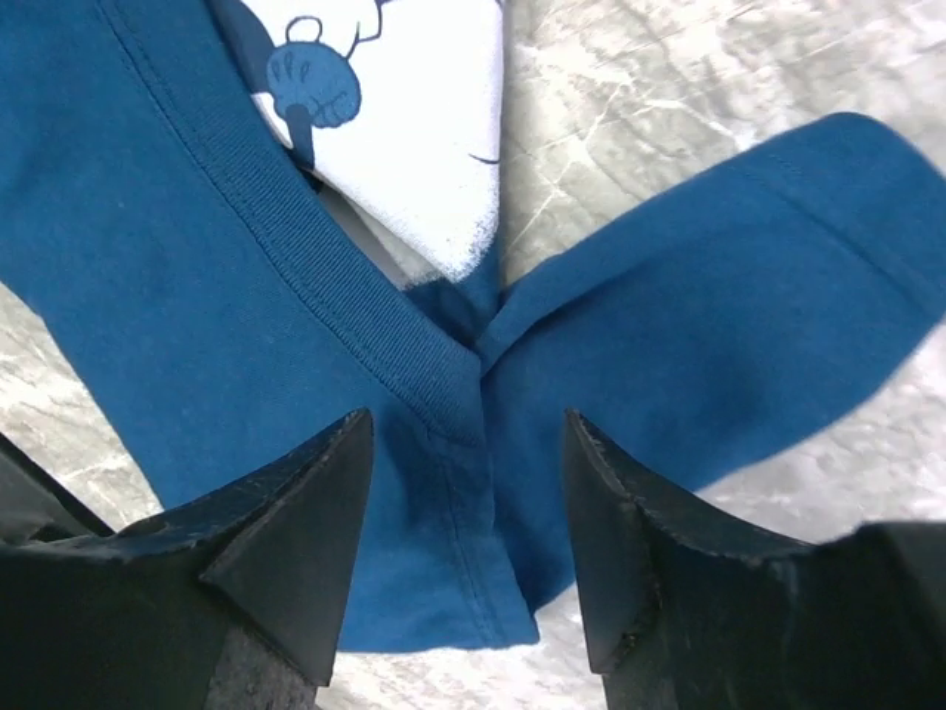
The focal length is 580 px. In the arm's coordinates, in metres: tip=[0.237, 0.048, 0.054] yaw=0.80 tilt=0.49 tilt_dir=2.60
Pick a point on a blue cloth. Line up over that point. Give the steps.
Blue cloth: pixel (747, 303)
Going straight down, the gripper lands at: (469, 406)
Offset right in the image ~ 0.075 m
Offset up in the image ~ 0.024 m
Image right, in the arm's axes = (cos(yaw), sin(yaw)) = (cos(0.80), sin(0.80)) = (0.697, 0.717)
Image up, in the arm's axes = (-sin(yaw), cos(yaw)) = (-0.717, 0.697)
Move = offset right * image right + offset up * image up = 0.075 * (0.697, 0.717) + 0.024 * (-0.717, 0.697) = (0.035, 0.071) m
New position = tip + move = (0.237, 0.048) + (0.035, 0.071) = (0.272, 0.119) m
Length of the move = sqrt(0.035**2 + 0.071**2) = 0.079 m
Lined up to begin with (within 0.02 m)? 0.079 >= 0.02, so no
